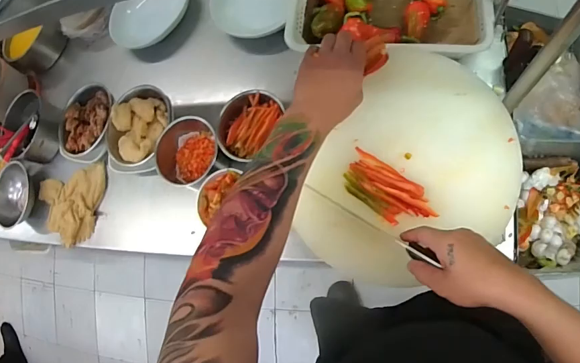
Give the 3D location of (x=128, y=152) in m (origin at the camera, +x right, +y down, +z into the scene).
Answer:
(-0.310, -0.055, 0.742)

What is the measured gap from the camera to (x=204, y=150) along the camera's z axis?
74.7 centimetres

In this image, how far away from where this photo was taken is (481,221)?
54.5cm

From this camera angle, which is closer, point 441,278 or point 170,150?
point 441,278

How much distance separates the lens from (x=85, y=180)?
0.804m

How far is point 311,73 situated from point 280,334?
114.7cm

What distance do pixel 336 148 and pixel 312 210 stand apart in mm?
869

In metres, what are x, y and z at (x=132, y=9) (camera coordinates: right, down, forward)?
(-0.377, -0.377, 0.834)

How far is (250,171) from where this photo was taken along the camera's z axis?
1.536 ft

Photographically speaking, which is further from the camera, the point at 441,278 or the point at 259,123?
the point at 259,123

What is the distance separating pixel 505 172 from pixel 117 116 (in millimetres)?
703

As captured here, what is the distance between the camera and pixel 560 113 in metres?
0.827

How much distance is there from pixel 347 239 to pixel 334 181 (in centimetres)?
92.8

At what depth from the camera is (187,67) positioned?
0.854 m

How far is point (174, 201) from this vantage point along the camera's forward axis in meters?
0.806

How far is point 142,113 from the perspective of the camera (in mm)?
760

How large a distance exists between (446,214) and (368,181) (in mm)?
121

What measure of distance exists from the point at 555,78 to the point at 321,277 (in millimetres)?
1046

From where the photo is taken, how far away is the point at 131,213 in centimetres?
81.1

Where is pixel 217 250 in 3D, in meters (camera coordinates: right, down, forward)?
(-0.073, 0.065, 0.400)
